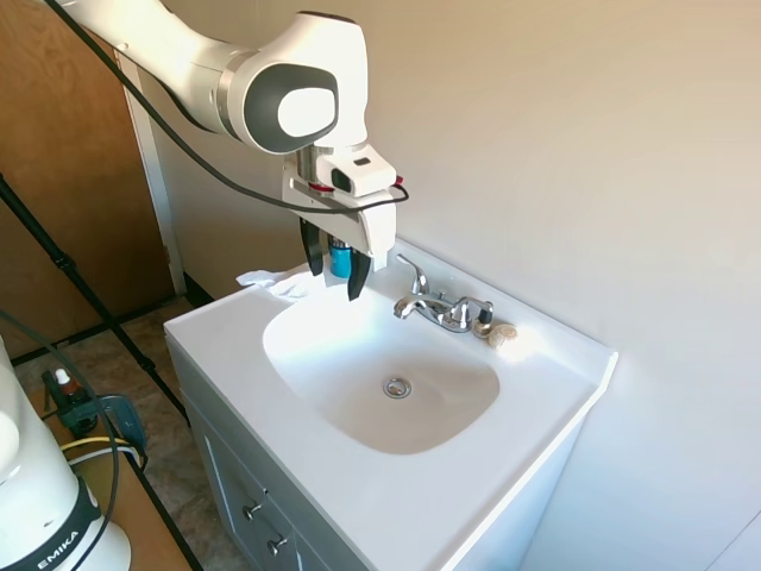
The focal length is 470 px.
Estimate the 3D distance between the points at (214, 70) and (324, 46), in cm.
11.1
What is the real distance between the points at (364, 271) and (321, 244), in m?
0.10
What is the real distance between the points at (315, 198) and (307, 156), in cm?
7.7
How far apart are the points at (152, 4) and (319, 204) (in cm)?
27.0
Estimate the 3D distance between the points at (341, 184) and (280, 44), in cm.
15.4
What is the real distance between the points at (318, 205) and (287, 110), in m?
0.18
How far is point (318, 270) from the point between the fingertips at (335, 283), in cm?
4.0
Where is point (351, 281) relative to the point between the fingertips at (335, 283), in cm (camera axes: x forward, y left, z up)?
-5.3, -2.6, 0.3
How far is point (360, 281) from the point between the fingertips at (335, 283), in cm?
6.1
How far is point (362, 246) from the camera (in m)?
0.58
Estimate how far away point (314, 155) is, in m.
0.54
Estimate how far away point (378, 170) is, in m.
0.54
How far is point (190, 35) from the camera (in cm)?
47.9
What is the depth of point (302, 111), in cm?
45.8
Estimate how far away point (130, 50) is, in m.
0.44
